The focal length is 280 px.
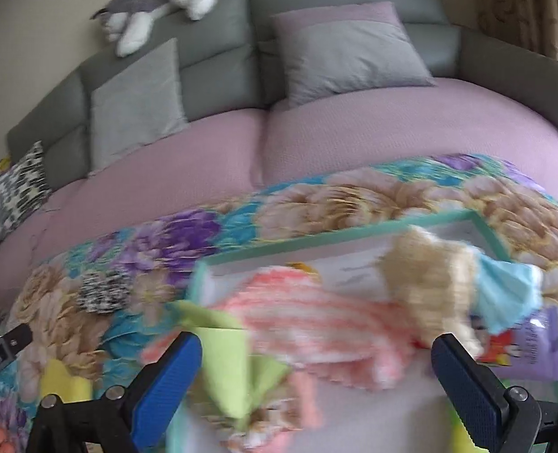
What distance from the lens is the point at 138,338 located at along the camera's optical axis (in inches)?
10.41

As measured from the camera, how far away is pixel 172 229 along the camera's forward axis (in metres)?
0.397

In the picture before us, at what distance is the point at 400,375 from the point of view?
166mm

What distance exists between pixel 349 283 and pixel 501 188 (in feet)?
0.818

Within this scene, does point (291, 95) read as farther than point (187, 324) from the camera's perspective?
Yes

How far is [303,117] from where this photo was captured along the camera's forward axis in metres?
0.606

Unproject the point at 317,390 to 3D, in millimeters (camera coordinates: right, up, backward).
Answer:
(26, -123, -181)

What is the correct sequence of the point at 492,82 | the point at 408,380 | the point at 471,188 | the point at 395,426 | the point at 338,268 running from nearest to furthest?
1. the point at 395,426
2. the point at 408,380
3. the point at 338,268
4. the point at 471,188
5. the point at 492,82

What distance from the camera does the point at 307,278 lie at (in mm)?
223

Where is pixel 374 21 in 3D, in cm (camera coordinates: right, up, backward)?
(25.8, 63.4, -62.9)

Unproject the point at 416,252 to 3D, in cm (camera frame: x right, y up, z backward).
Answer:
(8.6, -1.5, -15.7)

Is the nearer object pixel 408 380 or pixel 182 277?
pixel 408 380

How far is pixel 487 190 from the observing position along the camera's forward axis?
0.278 meters

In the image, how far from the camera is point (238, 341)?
15.9 centimetres

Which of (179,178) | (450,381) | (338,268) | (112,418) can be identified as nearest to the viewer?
(112,418)

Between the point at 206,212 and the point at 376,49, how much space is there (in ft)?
2.085

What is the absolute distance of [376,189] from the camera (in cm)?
33.9

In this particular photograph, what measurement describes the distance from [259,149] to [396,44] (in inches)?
20.14

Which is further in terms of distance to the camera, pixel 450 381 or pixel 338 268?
pixel 338 268

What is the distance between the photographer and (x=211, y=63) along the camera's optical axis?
84.1 centimetres

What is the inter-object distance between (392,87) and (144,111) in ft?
2.432

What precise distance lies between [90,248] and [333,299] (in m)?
0.475

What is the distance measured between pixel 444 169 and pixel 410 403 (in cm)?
31.5
